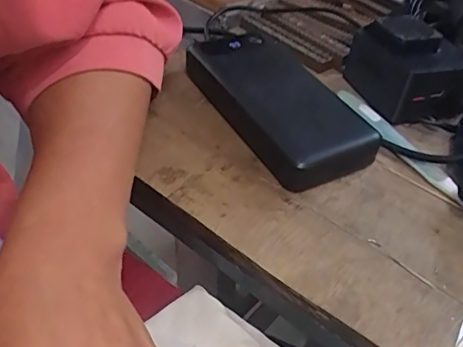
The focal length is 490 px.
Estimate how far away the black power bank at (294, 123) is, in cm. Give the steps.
Edges: (208, 40), (345, 175)
Physical size ≈ 13.8 cm
Size in pixels = √((345 − 208)² + (175 − 40)²) = 192 px
Distance from the camera = focal length × physical size / size in pixels = 490 × 13.8 / 192 = 35.2 cm
